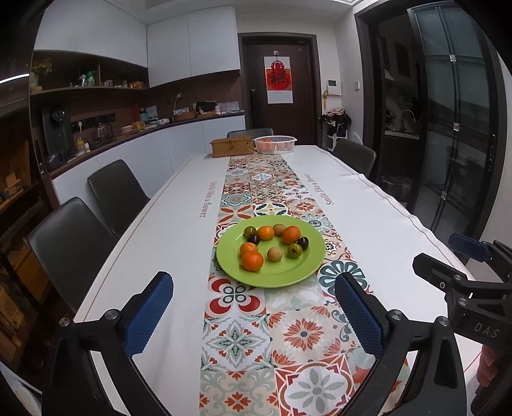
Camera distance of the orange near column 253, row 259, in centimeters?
Roughly 34.0 centimeters

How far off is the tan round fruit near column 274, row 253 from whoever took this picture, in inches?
Roughly 14.4 inches

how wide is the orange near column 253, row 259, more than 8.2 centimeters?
Nope

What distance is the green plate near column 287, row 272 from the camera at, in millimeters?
Roughly 341 millimeters

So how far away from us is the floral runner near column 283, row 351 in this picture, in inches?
Roughly 8.8 inches

